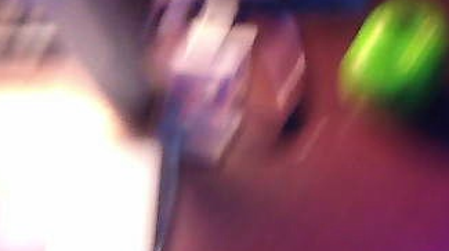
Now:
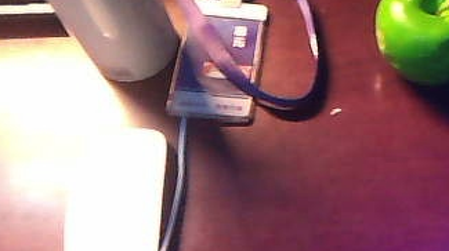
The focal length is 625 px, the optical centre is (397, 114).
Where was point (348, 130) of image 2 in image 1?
[328, 150]
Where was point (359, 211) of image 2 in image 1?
[340, 223]
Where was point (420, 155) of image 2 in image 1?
[395, 171]
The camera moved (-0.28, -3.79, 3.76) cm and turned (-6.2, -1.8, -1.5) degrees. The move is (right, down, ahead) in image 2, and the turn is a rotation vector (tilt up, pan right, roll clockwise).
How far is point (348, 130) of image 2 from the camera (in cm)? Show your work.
Same point in image 1: (328, 150)
Lens distortion: small
With the camera's turn undone = (328, 150) rotated by (6.2, 1.8, 1.5) degrees = (348, 81)
Disparity in y = 81 - 130 = -49 px
Pixels from centre = 81 - 114 = -33 px
Depth = (focal length * move down - pixels from centre * move ahead) / disparity = (625 * (-3.79) - (-33) * 3.76) / (-49) = (-2368.75 - (-124.08)) / (-49) = -2244.67 / (-49) = 45.8 cm
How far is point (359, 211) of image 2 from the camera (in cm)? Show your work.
Same point in image 1: (340, 223)
Lens distortion: small
With the camera's turn undone = (340, 223) rotated by (6.2, 1.8, 1.5) degrees = (358, 153)
Disparity in y = 153 - 211 = -58 px
Pixels from centre = 153 - 114 = 39 px
Depth = (focal length * move down - pixels from centre * move ahead) / disparity = (625 * (-3.79) - 39 * 3.76) / (-58) = (-2368.75 - 146.64) / (-58) = -2515.39 / (-58) = 43.4 cm
